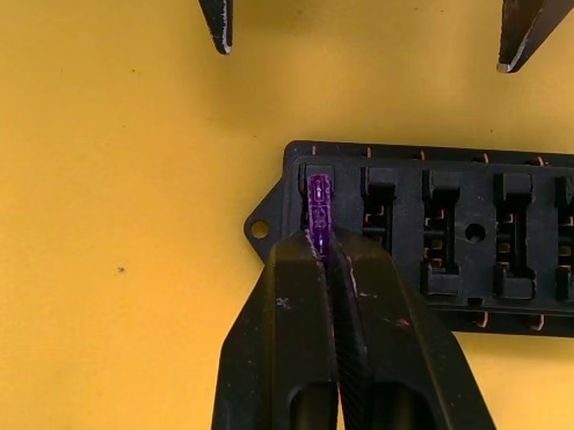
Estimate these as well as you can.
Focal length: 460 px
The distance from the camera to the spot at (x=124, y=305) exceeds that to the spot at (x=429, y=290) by 2.2 cm.
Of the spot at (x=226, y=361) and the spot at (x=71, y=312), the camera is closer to the spot at (x=226, y=361).
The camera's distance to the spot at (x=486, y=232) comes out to 10.5 cm.
